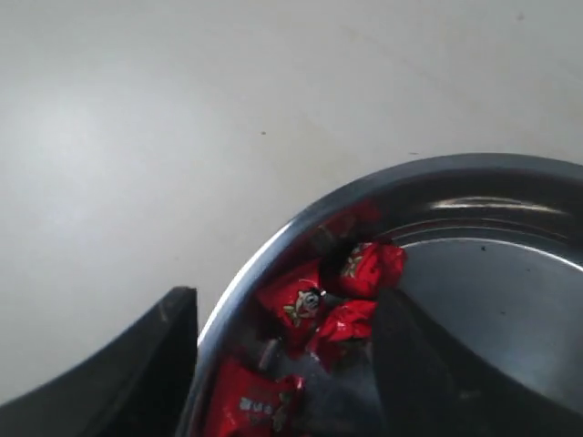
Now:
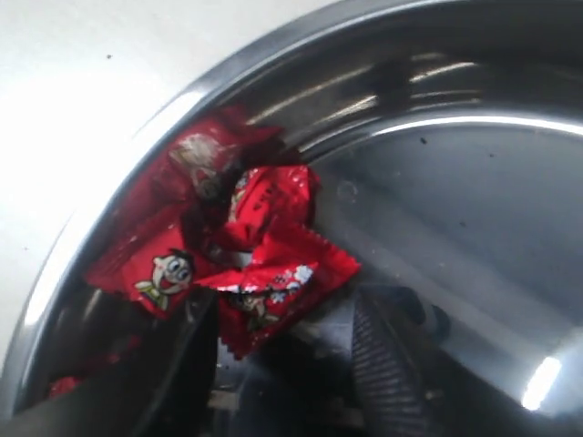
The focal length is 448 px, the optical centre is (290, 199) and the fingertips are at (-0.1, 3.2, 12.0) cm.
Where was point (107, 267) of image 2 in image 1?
[270, 291]
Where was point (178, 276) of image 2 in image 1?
[311, 306]
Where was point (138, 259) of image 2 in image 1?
[288, 290]
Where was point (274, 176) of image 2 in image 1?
[381, 251]
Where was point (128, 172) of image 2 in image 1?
[296, 235]
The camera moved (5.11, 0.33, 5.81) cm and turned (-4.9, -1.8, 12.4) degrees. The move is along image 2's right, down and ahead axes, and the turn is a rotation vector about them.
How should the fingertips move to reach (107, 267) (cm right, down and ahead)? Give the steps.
Match in image 1: (270, 291)
Lens distortion: small
Corrected for the turn = (270, 291) rotated by (4.9, 1.8, -12.4) degrees = (300, 253)
Parallax in x = 300 - 107 = 193 px
Pixels from centre = 300 - 290 = 10 px
Depth = (focal length · move right - pixels from centre · move ahead) / parallax = (448 · 5.11 - 10 · 5.81) / 193 = (2289.28 - 58.1) / 193 = 2231.18 / 193 = 11.6 cm
Right of the camera = (x - centre x) · depth / focal length = (107 - 290) · 11.6 / 448 = -4.7 cm
Down from the camera = (y - centre y) · depth / focal length = (267 - 199) · 11.6 / 448 = 1.8 cm
Offset = (right, down, depth) - fingertips = (-4.7, 1.8, 11.6) - (-0.1, 3.2, 12.0) = (-4.6, -1.4, -0.4) cm
Between the fingers? maybe
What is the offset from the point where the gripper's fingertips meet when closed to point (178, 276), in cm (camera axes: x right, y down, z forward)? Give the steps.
Match in image 1: (311, 306)
Lens distortion: small
Corrected for the turn = (311, 306) rotated by (4.9, 1.8, -12.4) degrees = (343, 258)
Parallax in x = 343 - 178 = 165 px
Pixels from centre = 343 - 290 = 53 px
Depth = (focal length · move right - pixels from centre · move ahead) / parallax = (448 · 5.11 - 53 · 5.81) / 165 = (2289.28 - 307.93) / 165 = 1981.35 / 165 = 12.0 cm
Right of the camera = (x - centre x) · depth / focal length = (178 - 290) · 12.0 / 448 = -3.0 cm
Down from the camera = (y - centre y) · depth / focal length = (276 - 199) · 12.0 / 448 = 2.1 cm
Offset = (right, down, depth) - fingertips = (-3.0, 2.1, 12.0) - (-0.1, 3.2, 12.0) = (-2.9, -1.1, 0.0) cm
Between the fingers? maybe
